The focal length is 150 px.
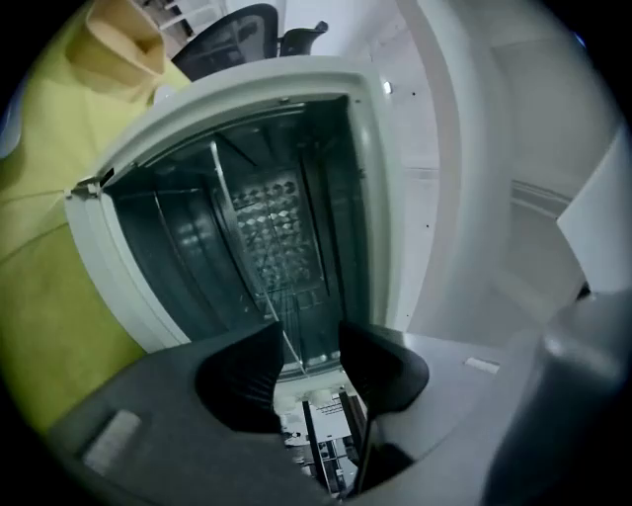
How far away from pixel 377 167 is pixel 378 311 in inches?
5.61

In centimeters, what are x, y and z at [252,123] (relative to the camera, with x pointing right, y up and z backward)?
(-5.0, 10.1, -9.3)

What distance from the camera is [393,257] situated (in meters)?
0.126

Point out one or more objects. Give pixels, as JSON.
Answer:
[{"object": "rack", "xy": [271, 308]}]

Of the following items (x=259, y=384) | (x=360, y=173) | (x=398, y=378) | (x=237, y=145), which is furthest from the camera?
(x=237, y=145)

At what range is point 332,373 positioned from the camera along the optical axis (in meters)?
0.196

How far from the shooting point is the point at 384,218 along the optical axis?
0.368 ft

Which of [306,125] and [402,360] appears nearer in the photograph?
[402,360]

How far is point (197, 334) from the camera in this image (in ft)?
0.462

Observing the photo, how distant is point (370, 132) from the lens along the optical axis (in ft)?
0.284

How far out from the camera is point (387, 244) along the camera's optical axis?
0.397 feet

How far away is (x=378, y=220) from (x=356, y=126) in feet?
0.239

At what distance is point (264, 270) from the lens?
1.182 ft

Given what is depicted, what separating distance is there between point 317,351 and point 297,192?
311 millimetres

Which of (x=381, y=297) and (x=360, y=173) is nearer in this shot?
(x=360, y=173)

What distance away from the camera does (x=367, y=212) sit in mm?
114

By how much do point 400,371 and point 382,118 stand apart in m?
0.148

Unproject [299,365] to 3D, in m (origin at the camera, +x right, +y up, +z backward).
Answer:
(-0.025, -0.190, -0.209)
